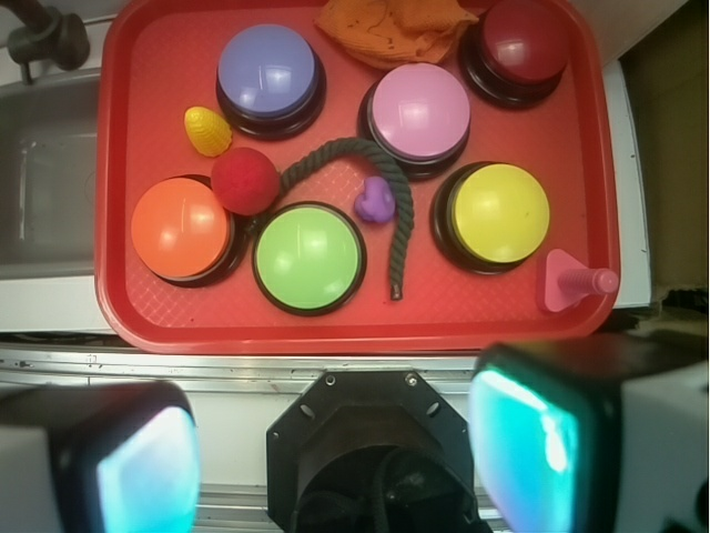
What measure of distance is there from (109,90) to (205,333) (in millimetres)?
216

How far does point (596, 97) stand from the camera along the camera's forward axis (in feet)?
0.987

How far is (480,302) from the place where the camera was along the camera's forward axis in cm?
30.2

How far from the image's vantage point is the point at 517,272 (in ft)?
0.996

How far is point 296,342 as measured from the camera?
282 mm

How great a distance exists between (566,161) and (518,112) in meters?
0.061

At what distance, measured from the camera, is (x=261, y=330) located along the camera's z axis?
292mm

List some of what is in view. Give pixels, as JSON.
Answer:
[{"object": "worktop", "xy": [334, 364]}]

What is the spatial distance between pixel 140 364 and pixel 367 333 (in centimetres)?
18.8

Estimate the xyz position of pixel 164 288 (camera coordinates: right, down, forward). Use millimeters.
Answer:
(-140, 13, 293)

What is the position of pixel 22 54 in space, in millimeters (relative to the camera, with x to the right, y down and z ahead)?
(-274, -189, 280)

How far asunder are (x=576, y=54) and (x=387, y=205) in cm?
22.9

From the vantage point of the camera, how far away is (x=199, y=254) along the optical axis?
26.0 centimetres

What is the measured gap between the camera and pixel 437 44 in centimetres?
29.4

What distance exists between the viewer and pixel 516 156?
1.022 feet
